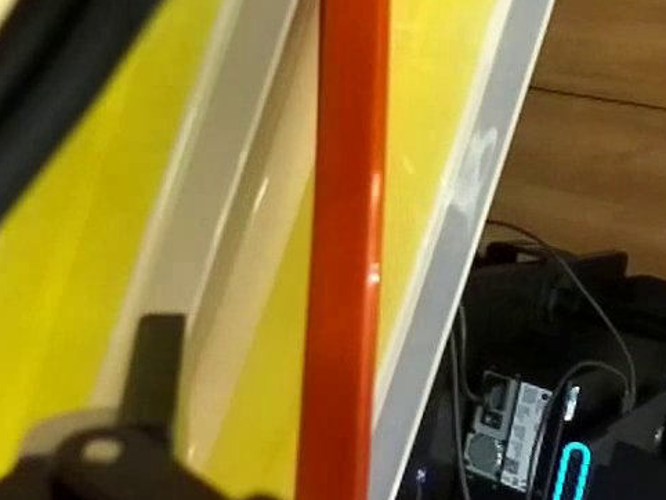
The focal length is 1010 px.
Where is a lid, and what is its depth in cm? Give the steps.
Position in the image: (346, 196)
Opposite edges: (315, 149), (387, 153)
Size in the image = √((387 − 315)² + (153 − 149)²) = 72 px
True size ≈ 1.3 cm
Depth = focal length × true size ÷ size in the image = 1010 × 1.3 ÷ 72 = 18.2 cm
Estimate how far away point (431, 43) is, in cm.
29.6
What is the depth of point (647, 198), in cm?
244.5
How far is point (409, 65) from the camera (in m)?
0.299
